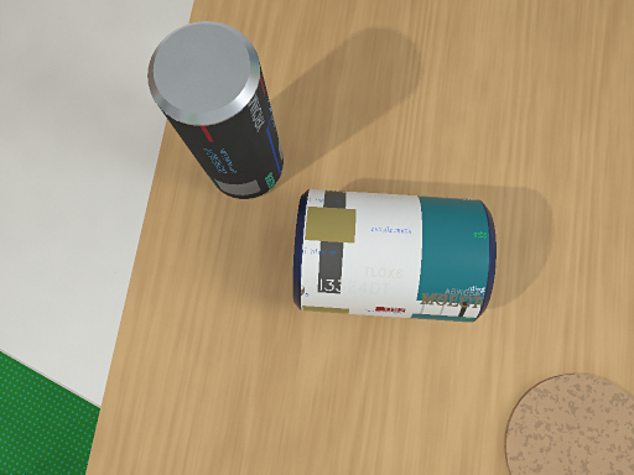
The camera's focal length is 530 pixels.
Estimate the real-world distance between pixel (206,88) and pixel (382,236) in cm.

Approximately 11.8 centimetres.

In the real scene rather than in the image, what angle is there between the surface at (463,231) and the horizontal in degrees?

Approximately 14 degrees.

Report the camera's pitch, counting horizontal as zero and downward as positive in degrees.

Approximately 78 degrees.

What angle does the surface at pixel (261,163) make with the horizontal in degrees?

Approximately 90 degrees.

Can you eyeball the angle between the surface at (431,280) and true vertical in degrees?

Approximately 61 degrees.

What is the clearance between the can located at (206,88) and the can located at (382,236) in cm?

Approximately 2.8 centimetres.

